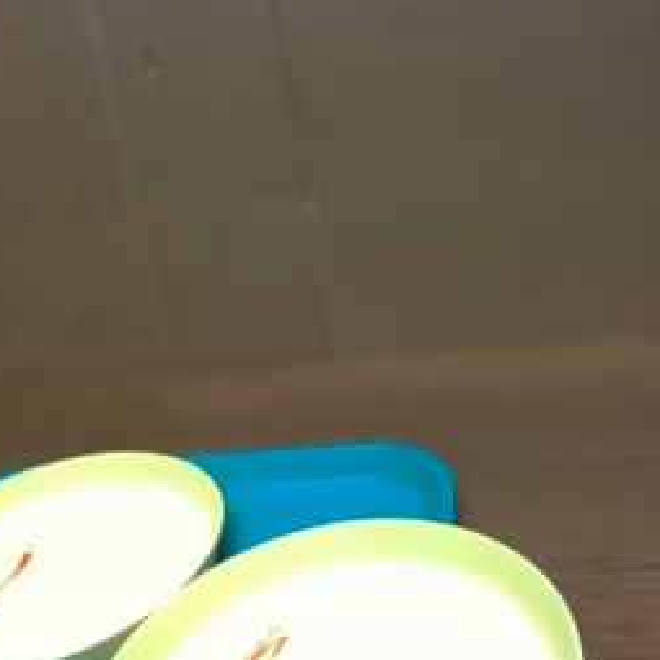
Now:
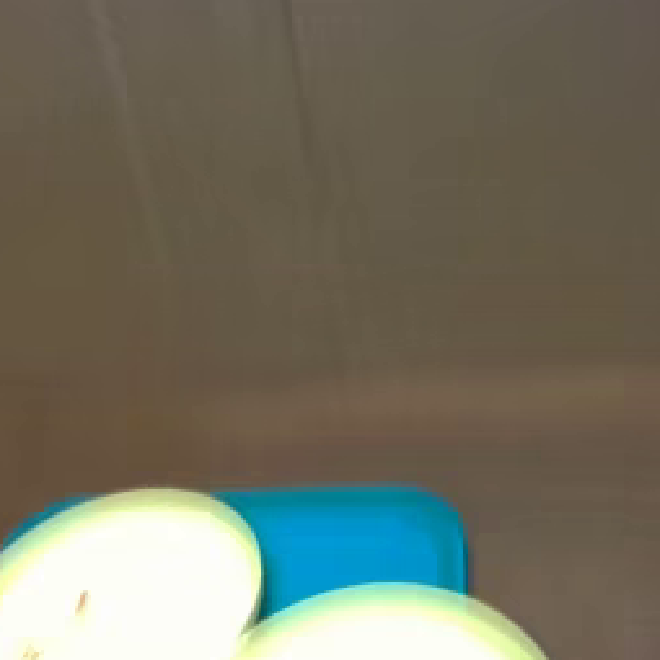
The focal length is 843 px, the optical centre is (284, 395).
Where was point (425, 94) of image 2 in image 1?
[414, 40]
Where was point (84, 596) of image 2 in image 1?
[27, 556]
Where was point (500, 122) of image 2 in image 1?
[492, 69]
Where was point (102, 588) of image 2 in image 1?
[48, 547]
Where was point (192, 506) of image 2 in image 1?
[152, 466]
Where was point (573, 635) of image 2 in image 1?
[580, 577]
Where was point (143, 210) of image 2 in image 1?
[121, 177]
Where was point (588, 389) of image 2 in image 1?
[593, 357]
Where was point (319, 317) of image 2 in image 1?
[304, 291]
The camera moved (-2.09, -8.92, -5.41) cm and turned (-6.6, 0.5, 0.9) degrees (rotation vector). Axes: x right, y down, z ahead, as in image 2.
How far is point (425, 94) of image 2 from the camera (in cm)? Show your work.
Match in image 1: (414, 40)
Lens distortion: small
Corrected for the turn = (414, 40) rotated by (6.6, -0.5, -0.9) degrees = (407, -82)
Parallax in y = -82 − 94 = -176 px
Pixels from centre = -82 − 395 = -477 px
Depth = (focal length × move down − pixels from centre × move ahead) ÷ parallax = (843 × (-8.92) − (-477) × (-5.41)) ÷ (-176) = (-7519.56 − 2580.57) ÷ (-176) = -10100.13 ÷ (-176) = 57.4 cm
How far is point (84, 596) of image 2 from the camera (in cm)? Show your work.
Match in image 1: (27, 556)
Lens distortion: small
Corrected for the turn = (27, 556) rotated by (6.6, -0.5, -0.9) degrees = (25, 461)
Parallax in y = 461 − 596 = -135 px
Pixels from centre = 461 − 395 = 66 px
Depth = (focal length × move down − pixels from centre × move ahead) ÷ parallax = (843 × (-8.92) − 66 × (-5.41)) ÷ (-135) = (-7519.56 − (-357.06)) ÷ (-135) = -7162.5 ÷ (-135) = 53.1 cm
